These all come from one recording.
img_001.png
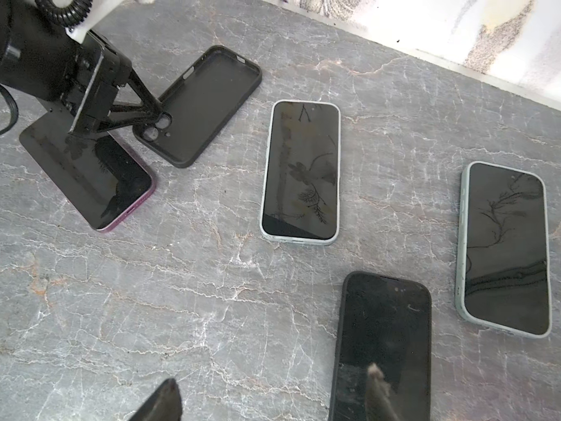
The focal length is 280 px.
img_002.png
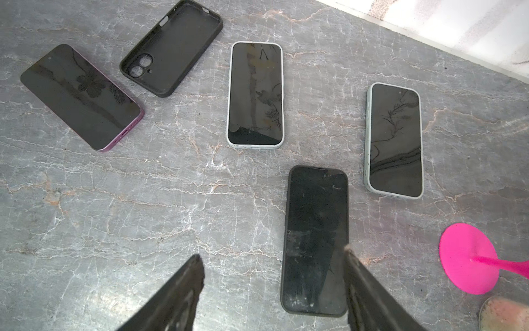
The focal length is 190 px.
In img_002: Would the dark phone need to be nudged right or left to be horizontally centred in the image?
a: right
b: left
b
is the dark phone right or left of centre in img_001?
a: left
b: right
a
